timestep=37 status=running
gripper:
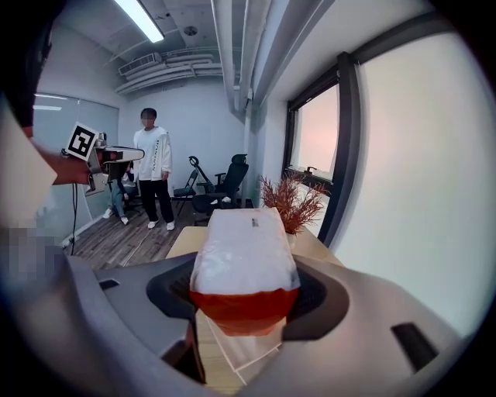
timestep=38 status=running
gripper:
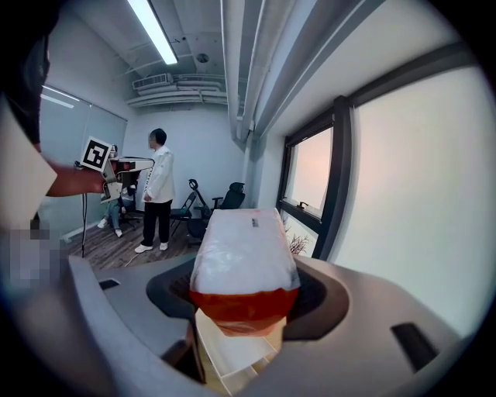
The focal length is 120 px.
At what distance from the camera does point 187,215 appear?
2.05 meters
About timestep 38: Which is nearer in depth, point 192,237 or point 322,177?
Point 322,177
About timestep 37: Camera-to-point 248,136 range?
1.83 meters
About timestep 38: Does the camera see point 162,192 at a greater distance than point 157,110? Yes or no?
No
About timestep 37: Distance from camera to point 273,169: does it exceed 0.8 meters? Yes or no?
Yes
